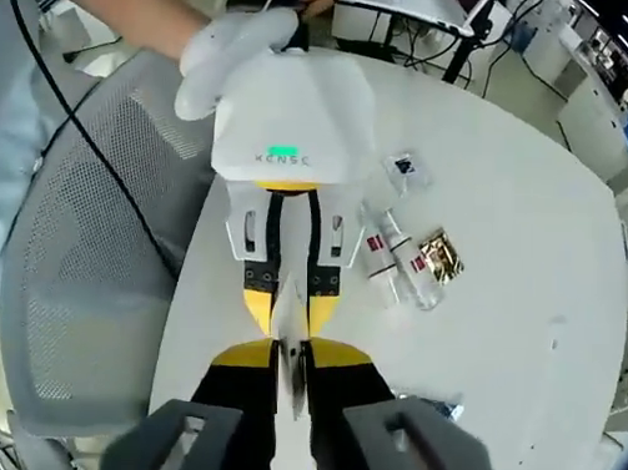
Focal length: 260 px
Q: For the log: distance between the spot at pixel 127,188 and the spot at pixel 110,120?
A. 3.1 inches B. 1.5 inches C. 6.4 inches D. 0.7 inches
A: A
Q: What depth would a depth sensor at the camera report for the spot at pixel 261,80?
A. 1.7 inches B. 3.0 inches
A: B
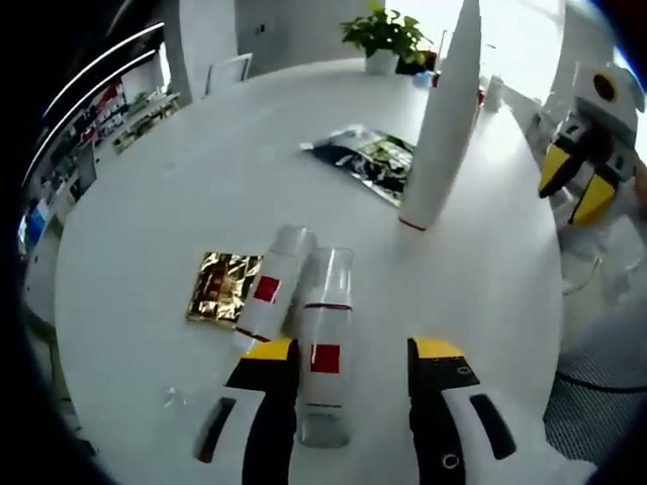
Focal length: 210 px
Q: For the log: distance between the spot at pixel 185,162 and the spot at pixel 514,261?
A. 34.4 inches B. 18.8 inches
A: B
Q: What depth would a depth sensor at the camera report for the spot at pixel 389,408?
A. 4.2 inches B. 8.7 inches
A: A
